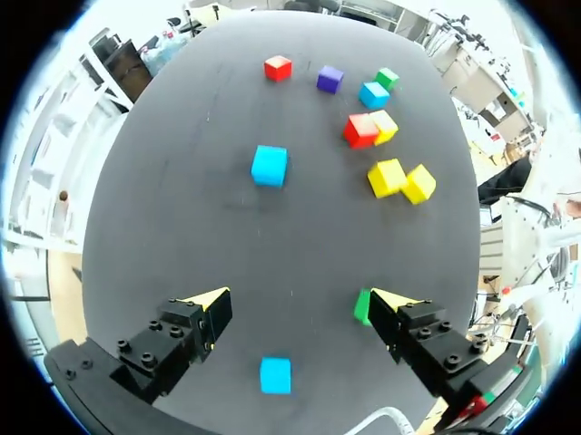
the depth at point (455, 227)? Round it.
Approximately 21 centimeters.

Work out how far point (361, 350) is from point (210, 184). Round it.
Approximately 26 centimeters.

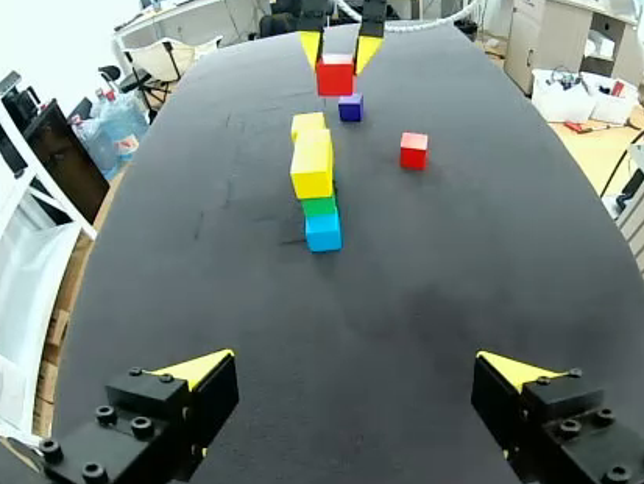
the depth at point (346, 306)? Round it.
Approximately 29 centimeters.

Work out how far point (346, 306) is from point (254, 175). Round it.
Approximately 21 centimeters.

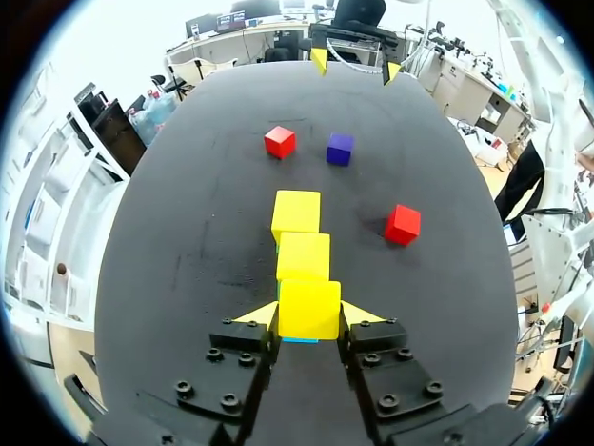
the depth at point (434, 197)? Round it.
Approximately 24 centimeters.

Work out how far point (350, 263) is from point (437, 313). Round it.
Approximately 12 centimeters.

